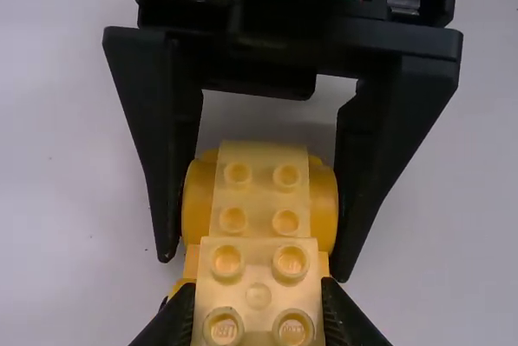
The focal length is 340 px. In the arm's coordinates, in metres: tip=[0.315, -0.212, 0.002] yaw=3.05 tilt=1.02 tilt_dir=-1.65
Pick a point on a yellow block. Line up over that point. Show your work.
Yellow block: at (258, 299)
Spot straight below the gripper: (258, 300)
Offset right in the image ≈ 0.000 m
Offset up in the image ≈ -0.002 m
Image right, in the arm's axes = (cos(yaw), sin(yaw)) = (cos(3.05), sin(3.05)) = (-0.996, 0.091)
Image up, in the arm's axes = (-sin(yaw), cos(yaw)) = (-0.091, -0.996)
Move = offset right * image right + offset up * image up = 0.000 * (-0.996, 0.091) + (-0.002) * (-0.091, -0.996) = (0.000, 0.002) m
Target = tip + move = (0.315, -0.212) + (0.000, 0.002) = (0.315, -0.210) m
Distance to move = sqrt(0.000^2 + 0.002^2) = 0.002 m
Lined up before the move (within 0.02 m)? 0.002 < 0.02, so yes
